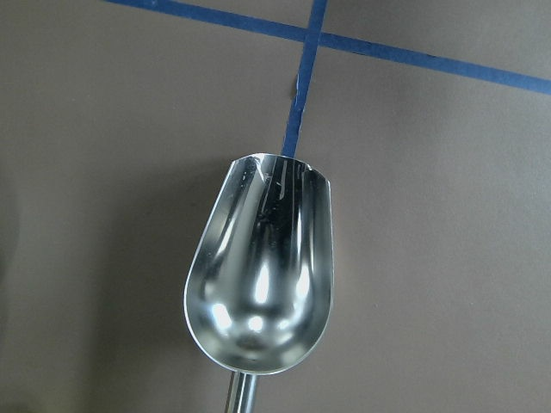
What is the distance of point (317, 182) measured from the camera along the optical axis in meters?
0.285

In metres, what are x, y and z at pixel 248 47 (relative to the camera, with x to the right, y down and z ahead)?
(-0.021, -0.115, 0.290)

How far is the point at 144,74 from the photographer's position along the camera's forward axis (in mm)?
292

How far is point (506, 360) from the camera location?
11.98 inches

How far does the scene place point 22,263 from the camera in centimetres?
30.0

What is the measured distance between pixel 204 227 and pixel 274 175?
0.218 ft

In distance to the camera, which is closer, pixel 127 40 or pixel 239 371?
pixel 239 371

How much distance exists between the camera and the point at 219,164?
11.64 inches

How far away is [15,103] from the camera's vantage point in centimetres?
29.3

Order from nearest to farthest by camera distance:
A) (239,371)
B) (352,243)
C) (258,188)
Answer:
(239,371), (258,188), (352,243)

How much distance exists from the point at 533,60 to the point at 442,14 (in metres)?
0.076

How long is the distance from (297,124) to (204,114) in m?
0.069

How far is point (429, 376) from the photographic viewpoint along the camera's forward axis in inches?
12.01

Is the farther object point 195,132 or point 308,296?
point 195,132

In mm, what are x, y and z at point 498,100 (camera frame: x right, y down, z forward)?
(163, -77, 292)

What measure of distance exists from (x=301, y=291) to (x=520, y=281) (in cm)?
17.0

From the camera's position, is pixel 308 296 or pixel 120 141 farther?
pixel 120 141

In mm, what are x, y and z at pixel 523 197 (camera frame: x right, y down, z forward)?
(185, -6, 297)

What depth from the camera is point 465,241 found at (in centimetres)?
29.9

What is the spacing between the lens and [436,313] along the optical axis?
0.302m

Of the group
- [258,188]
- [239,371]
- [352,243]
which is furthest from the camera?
[352,243]

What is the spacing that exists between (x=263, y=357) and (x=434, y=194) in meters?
0.170

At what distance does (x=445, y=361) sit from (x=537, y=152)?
0.564 ft
